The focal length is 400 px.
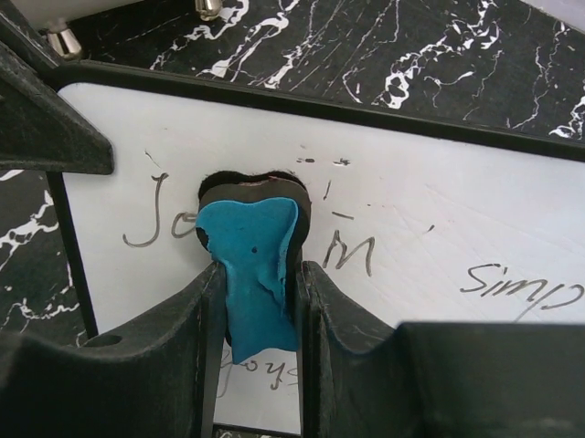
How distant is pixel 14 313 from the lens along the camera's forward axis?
0.266 metres

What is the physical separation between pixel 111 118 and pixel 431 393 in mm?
123

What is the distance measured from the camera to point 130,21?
0.349 m

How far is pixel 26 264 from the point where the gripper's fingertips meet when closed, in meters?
0.220

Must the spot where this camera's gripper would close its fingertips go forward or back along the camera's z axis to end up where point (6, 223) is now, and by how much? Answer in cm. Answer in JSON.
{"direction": "forward", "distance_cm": 13.5}

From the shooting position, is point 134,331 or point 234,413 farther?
point 234,413

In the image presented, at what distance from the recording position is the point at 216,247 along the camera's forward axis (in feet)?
0.413

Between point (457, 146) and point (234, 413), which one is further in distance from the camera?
point (234, 413)

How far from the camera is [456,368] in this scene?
32 millimetres

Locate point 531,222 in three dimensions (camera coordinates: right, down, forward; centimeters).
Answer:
(8.3, 0.1, 13.9)

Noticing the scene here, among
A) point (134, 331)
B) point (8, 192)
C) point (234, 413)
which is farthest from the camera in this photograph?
point (8, 192)

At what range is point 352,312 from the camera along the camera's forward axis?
0.092m

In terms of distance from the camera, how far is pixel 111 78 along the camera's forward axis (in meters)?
0.117

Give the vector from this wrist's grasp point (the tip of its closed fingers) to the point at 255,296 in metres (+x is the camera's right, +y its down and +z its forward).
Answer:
(-0.001, 0.008, -0.014)

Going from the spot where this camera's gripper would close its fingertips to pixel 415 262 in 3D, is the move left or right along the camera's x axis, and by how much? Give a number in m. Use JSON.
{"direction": "right", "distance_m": 0.057}

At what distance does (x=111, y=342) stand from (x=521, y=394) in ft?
0.216

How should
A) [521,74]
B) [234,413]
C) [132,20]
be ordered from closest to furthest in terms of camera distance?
[234,413], [132,20], [521,74]

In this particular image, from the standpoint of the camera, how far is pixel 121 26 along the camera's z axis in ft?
1.138

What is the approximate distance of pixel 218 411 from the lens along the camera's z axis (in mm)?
225

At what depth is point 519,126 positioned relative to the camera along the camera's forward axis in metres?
0.363

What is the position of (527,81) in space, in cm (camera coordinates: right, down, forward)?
(22.4, -13.1, 38.0)

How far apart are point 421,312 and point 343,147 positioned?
0.079m

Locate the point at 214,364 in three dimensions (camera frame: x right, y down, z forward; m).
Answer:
(-0.022, 0.040, 0.108)

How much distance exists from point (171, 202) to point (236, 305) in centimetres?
4.3

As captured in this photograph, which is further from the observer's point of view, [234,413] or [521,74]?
[521,74]

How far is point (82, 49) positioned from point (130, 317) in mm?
265
